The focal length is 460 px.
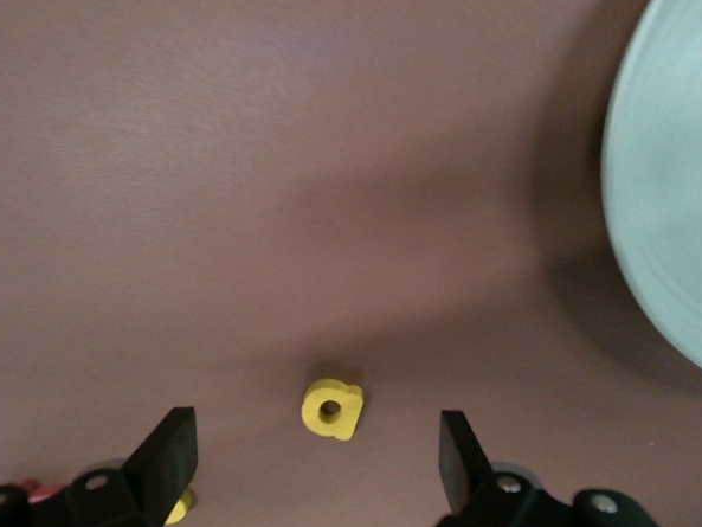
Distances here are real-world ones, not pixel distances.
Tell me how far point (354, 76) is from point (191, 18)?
0.214ft

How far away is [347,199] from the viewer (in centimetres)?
18.6

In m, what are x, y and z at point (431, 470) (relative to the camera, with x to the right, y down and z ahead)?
(0.038, 0.098, 0.217)

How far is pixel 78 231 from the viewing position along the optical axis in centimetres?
19.2

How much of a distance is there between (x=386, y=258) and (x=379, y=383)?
0.057 meters

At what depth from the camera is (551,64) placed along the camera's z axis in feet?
0.559

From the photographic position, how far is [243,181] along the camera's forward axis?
0.607 ft

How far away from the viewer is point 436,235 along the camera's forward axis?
0.188m

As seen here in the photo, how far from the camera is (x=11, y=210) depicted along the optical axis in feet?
0.624

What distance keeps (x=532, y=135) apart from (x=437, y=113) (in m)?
0.038

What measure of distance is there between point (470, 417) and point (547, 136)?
4.96 inches

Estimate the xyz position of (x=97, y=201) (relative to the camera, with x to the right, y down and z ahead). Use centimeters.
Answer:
(-10.5, -2.6, 18.8)

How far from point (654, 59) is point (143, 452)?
20.8cm

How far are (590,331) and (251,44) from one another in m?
0.182

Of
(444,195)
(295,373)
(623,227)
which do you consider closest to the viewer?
(623,227)

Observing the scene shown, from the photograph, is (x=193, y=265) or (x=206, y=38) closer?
(x=206, y=38)

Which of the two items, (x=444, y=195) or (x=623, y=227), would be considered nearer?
(x=623, y=227)

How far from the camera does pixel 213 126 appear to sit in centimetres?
18.0

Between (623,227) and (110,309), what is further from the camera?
(110,309)

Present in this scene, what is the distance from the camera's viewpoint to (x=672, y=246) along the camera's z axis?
0.180 meters

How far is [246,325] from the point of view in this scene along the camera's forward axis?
0.657ft

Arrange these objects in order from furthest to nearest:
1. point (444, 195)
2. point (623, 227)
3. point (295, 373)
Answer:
1. point (295, 373)
2. point (444, 195)
3. point (623, 227)

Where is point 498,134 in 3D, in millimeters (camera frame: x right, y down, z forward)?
(58, -50, 177)
